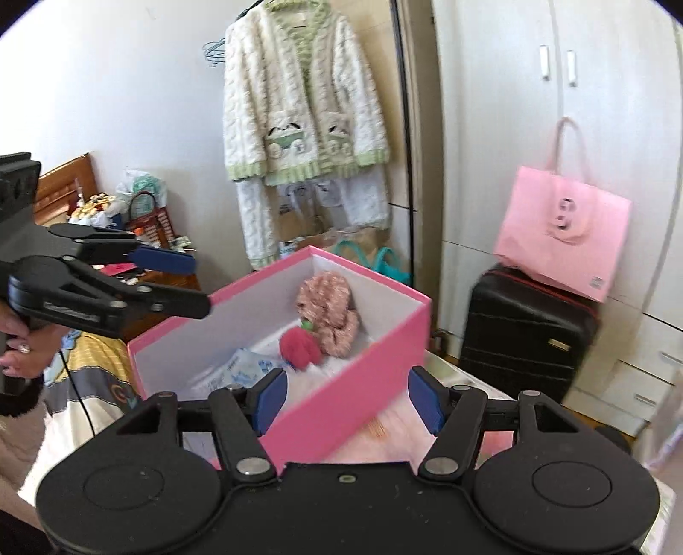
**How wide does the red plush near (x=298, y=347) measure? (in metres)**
Probably around 0.049 m.

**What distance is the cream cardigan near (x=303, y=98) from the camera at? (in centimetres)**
Roughly 82.1 cm from the viewpoint.

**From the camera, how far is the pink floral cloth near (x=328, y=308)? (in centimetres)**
Roughly 40.8 cm from the viewpoint.

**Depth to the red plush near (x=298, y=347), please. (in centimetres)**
37.6 cm, roughly.

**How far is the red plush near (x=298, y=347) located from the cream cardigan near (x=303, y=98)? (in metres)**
Roughly 0.815 m.

